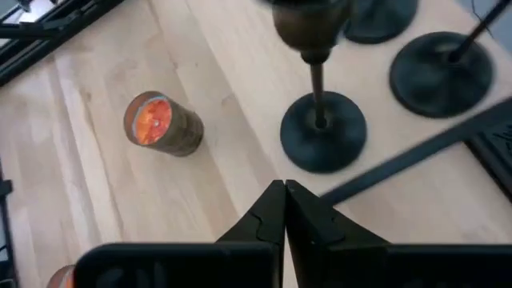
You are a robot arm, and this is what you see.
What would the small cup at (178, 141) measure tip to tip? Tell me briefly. About 11.2 cm, I think.
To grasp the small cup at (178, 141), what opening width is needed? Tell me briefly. It measures about 6.8 cm.
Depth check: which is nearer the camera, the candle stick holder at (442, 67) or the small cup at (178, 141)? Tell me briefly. It's the candle stick holder.
